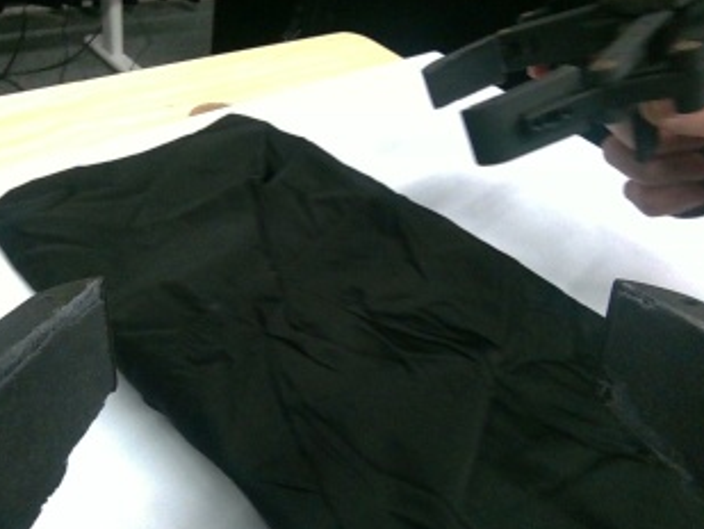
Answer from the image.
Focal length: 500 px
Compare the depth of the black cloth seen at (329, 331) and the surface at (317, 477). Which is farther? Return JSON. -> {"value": "black cloth seen at (329, 331)"}
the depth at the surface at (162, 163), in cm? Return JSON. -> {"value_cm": 24.5}
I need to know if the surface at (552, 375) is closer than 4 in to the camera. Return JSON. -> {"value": false}
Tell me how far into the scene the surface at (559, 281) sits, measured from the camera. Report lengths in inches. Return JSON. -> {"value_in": 11.5}
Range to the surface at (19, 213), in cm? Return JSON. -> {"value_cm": 20.2}
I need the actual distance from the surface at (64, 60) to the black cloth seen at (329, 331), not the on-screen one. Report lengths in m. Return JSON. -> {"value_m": 1.672}
